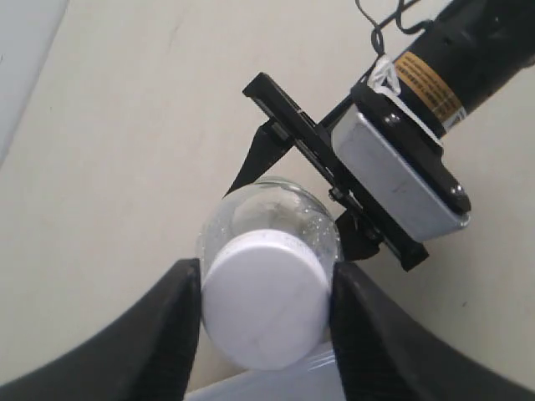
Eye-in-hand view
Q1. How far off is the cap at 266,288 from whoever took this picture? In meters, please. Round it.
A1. About 0.10 meters.

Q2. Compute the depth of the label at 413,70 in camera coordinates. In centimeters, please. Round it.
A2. About 24 centimeters.

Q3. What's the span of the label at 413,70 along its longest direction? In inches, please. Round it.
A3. About 2 inches.

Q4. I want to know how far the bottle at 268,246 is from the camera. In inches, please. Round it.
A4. About 4 inches.

